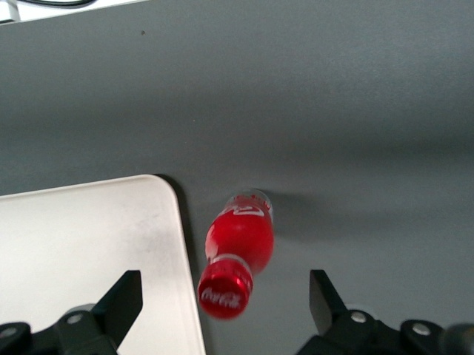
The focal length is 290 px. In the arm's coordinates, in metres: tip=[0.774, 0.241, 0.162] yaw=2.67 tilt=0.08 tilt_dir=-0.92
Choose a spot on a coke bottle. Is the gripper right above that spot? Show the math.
Coke bottle: at (239, 239)
Spot straight below the gripper: (222, 275)
Offset right in the image: about 0.008 m
Offset up in the image: about 0.012 m
Image right, in the arm's axes = (cos(yaw), sin(yaw)) = (cos(2.67), sin(2.67)) = (-0.891, 0.454)
Image up, in the arm's axes = (-sin(yaw), cos(yaw)) = (-0.454, -0.891)
Move = offset right * image right + offset up * image up = 0.008 * (-0.891, 0.454) + 0.012 * (-0.454, -0.891) = (-0.013, -0.007) m
Goal = tip + move = (0.774, 0.241) + (-0.013, -0.007) = (0.761, 0.234) m
Length of the move = sqrt((-0.013)^2 + (-0.007)^2) = 0.015 m
Lined up (within 0.02 m)? 0.015 < 0.02, so yes
